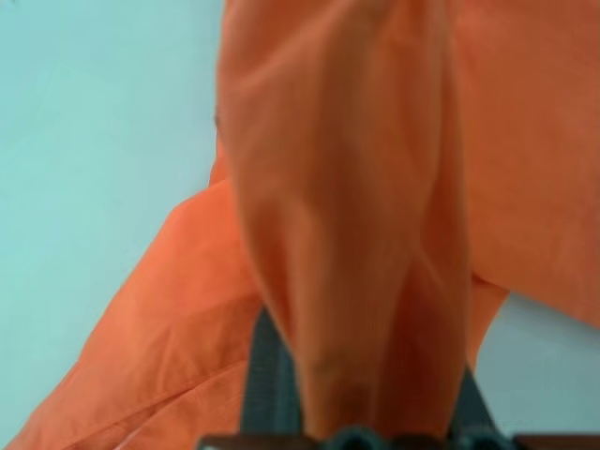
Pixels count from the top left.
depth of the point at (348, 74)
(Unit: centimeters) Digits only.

8.0

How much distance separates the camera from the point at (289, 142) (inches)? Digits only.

3.0

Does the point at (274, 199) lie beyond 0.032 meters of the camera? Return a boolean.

True

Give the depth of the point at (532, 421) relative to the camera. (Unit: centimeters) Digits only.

14.2

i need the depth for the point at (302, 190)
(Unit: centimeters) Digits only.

7.0

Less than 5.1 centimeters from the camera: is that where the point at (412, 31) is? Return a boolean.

False

